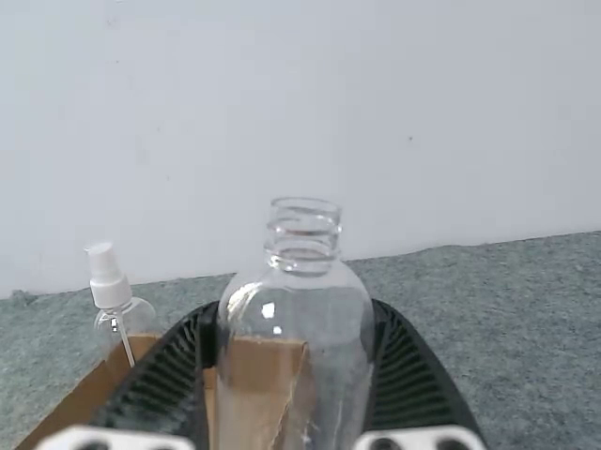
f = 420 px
### How far is the white wall at [300, 94] from me, looking through this camera in cm?
Maybe 49.2cm.

### How far is pixel [39, 256] from me, looking through this camera in cm?
Maybe 60.1cm.

### How far is pixel [195, 174] from me, looking through this camera in cm?
Maybe 53.9cm.

### How far is pixel [224, 105] from me, looking through this camera in cm?
Maybe 49.9cm.

### How far is pixel [547, 382] from me, looking through this camera in cm?
Maybe 37.3cm.

